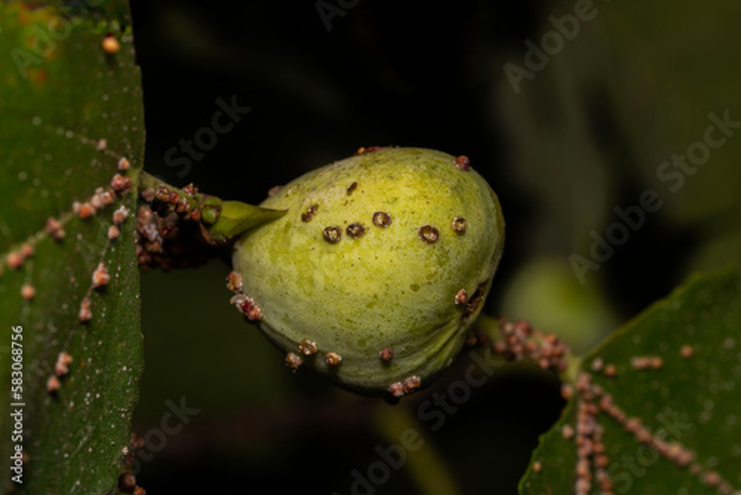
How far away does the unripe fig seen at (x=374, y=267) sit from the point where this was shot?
0.147 m
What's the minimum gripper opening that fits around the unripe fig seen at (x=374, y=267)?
0.026 m
